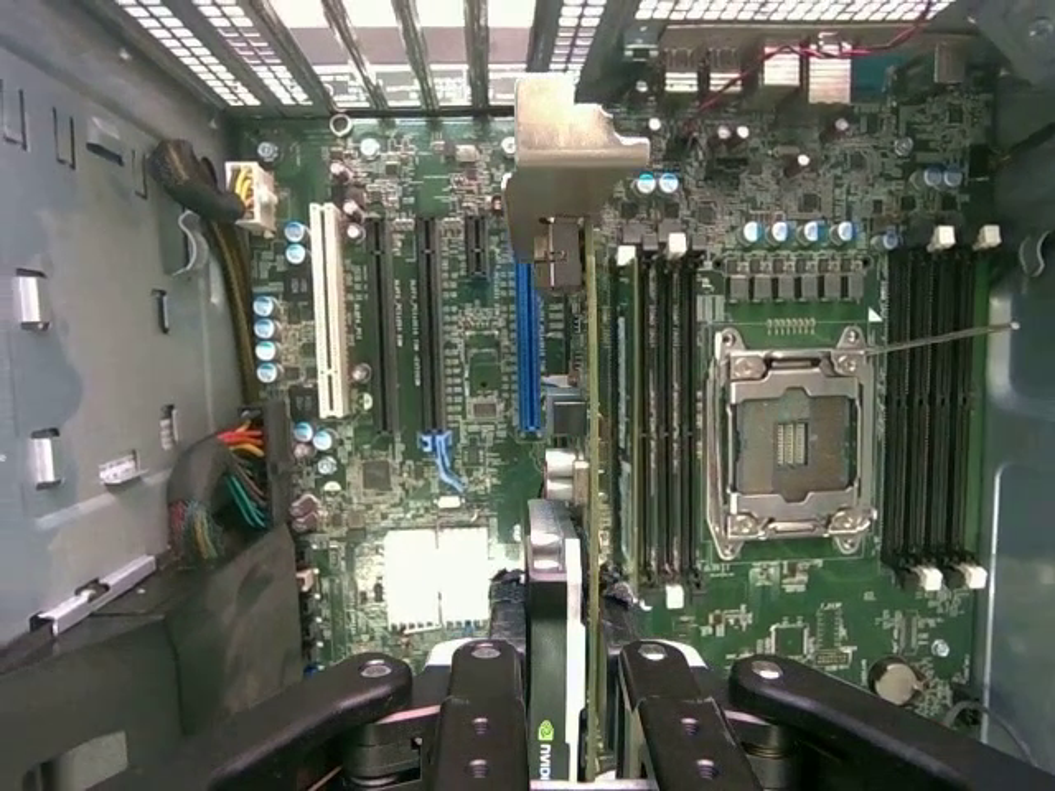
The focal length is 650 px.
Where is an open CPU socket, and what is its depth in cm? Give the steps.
Position in the image: (792, 435)
Endpoints: (791, 350), (791, 538)
Apparent size = 538 - 350 = 188 px
Actual size: about 8.3 cm
Distance = focal length * actual size / apparent size = 650 * 8.3 / 188 = 28.7 cm
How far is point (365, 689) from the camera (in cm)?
9.2
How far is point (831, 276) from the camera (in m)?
0.275
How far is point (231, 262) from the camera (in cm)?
25.8
